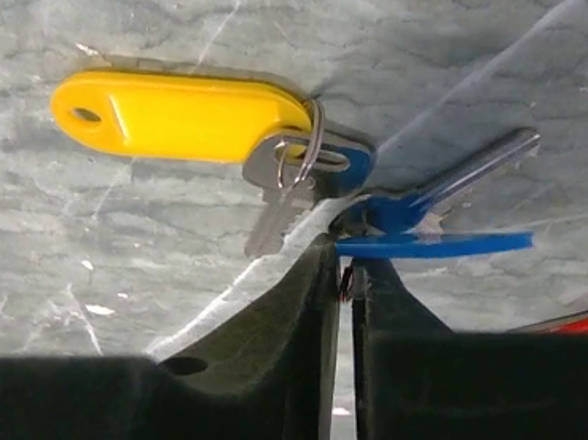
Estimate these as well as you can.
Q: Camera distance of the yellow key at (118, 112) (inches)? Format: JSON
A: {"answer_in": 4.6}
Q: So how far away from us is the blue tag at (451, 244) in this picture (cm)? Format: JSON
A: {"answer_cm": 13.5}
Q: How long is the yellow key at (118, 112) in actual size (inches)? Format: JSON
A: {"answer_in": 2.0}
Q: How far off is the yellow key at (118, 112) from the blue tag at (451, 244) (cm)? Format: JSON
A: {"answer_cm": 7.2}
